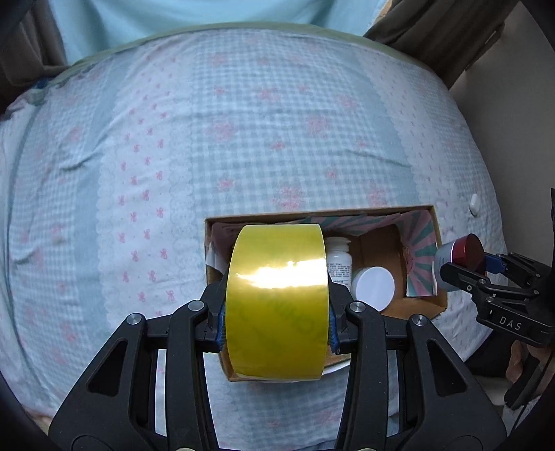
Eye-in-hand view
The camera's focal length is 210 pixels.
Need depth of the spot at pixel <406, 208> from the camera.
24.7 cm.
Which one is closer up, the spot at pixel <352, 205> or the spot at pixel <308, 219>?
The spot at pixel <308, 219>.
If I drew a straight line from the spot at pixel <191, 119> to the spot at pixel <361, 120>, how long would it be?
32.7 cm.
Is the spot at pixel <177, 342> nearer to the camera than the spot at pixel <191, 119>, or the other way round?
The spot at pixel <177, 342>.
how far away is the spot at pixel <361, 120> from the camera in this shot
38.5 cm.
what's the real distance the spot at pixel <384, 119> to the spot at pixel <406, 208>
26.0 cm.
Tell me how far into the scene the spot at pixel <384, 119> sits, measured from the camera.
40.0 cm.
